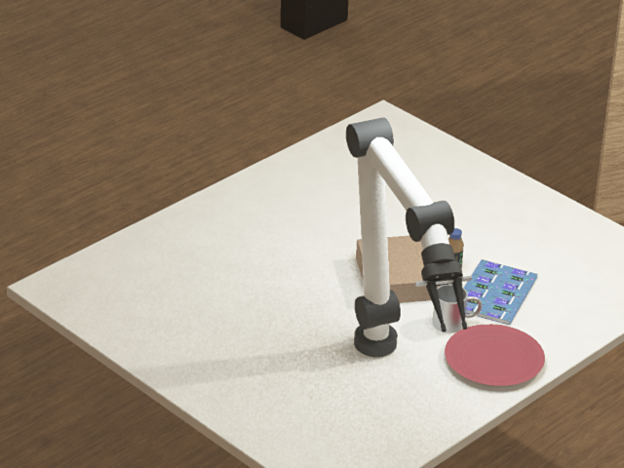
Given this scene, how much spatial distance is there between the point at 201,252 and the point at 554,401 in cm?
114.1

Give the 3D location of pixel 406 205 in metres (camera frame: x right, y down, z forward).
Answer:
(0.201, -0.061, 4.408)

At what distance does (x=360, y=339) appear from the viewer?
4683 millimetres

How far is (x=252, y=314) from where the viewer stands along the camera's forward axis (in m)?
4.807

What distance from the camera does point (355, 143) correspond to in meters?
4.479

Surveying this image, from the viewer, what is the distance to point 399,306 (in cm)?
464.6

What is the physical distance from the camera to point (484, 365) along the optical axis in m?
4.670

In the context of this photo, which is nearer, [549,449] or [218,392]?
[218,392]

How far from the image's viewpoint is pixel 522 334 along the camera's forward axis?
15.584 ft

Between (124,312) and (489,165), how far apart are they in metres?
1.128

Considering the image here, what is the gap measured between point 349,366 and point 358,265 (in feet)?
1.285

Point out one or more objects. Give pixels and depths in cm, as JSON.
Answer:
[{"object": "plate", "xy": [494, 354], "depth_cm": 470.4}]

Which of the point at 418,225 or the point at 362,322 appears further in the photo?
the point at 362,322

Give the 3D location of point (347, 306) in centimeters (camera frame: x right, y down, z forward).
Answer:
(8.4, 17.0, 484.4)

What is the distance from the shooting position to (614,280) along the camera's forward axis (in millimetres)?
4965

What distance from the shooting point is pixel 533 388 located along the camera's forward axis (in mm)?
4612

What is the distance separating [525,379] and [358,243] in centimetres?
59.0

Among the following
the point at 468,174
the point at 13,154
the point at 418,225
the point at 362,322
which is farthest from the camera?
the point at 13,154
